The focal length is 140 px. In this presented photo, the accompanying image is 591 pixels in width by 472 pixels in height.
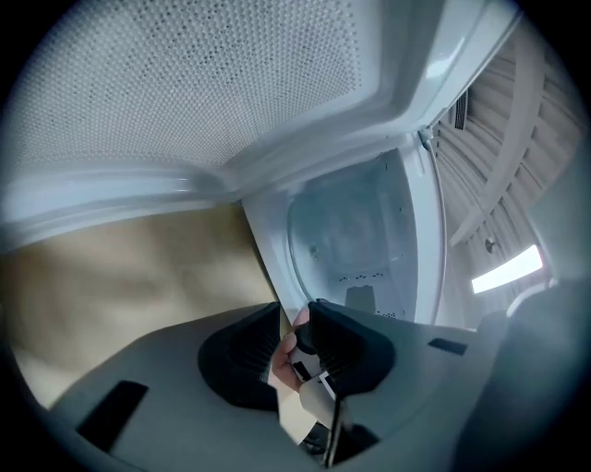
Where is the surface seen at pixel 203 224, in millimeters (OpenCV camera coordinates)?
(-117, -15, 158)

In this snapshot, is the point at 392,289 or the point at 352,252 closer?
the point at 392,289

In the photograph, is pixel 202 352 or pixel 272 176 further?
pixel 272 176

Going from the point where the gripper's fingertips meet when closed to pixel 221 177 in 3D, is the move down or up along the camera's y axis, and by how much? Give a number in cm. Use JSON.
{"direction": "up", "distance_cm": 10.7}

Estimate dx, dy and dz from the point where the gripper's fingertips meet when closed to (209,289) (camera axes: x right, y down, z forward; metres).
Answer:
(-0.114, 0.011, 0.038)

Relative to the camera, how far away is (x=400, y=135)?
0.09 metres

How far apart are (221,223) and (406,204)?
0.757ft

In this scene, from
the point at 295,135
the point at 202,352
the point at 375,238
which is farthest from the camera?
the point at 375,238

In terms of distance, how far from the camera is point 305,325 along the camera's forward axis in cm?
14.9

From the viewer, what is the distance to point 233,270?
7.28 inches

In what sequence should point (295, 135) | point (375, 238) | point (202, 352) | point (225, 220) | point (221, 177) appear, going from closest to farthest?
point (202, 352) < point (295, 135) < point (221, 177) < point (225, 220) < point (375, 238)

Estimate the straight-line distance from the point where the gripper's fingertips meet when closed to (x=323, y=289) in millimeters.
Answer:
266

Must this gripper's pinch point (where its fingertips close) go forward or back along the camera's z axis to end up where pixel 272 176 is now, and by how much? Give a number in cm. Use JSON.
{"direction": "forward", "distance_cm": 2.7}

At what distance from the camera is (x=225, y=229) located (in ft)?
0.61

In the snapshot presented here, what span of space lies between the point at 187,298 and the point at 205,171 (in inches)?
5.18

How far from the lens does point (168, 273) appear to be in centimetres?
11.1

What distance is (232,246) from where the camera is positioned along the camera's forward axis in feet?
0.63

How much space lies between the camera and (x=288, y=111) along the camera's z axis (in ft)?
0.20

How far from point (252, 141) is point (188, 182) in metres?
0.06

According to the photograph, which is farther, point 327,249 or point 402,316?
point 327,249

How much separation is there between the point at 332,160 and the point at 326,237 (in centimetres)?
29.1

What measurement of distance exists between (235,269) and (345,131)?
0.20 meters

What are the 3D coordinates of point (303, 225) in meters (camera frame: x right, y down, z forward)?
(0.017, -0.025, 0.326)

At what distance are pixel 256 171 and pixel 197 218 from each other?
9.9 cm

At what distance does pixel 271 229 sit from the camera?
0.679ft

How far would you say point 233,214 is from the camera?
0.663ft

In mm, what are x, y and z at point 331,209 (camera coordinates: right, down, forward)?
(99, -75, 384)
